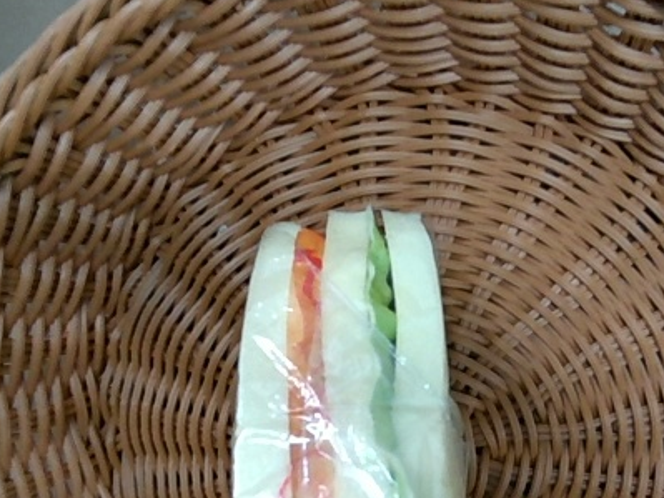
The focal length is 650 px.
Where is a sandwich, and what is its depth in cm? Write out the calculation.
Location: (350, 480)
Opposite edges: (234, 471), (463, 479)
Span in pixels = √((463 − 234)² + (479 − 471)²) = 229 px
Actual span ≈ 5.1 cm
Distance = focal length × actual span ÷ span in pixels = 650 × 5.1 ÷ 229 = 14.5 cm
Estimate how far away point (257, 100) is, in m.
0.190
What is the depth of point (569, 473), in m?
0.210
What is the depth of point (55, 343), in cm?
20.8
